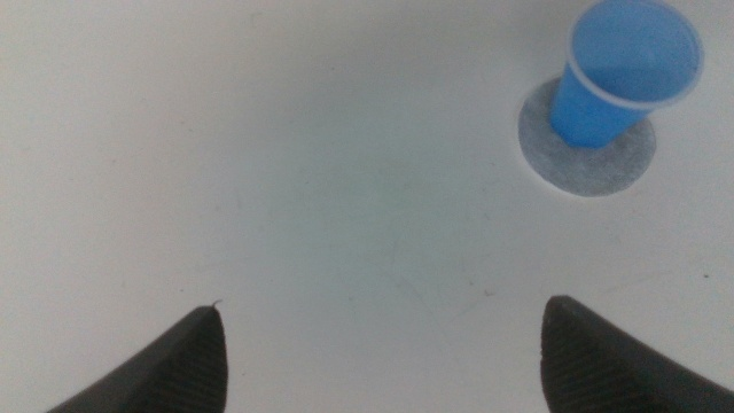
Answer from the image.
From where the picture was taken, the mat seen at (587, 155) is about 342 millimeters away.
The camera sees the cup seen at (621, 70) at a depth of 303 millimeters.
From the look of it, the point at (29, 41) is 402 millimeters from the camera.
The distance from the mat seen at (587, 155) to the cup seen at (621, 70) is 59 millimeters.
The camera is separated from the point at (696, 26) by 374 millimeters.
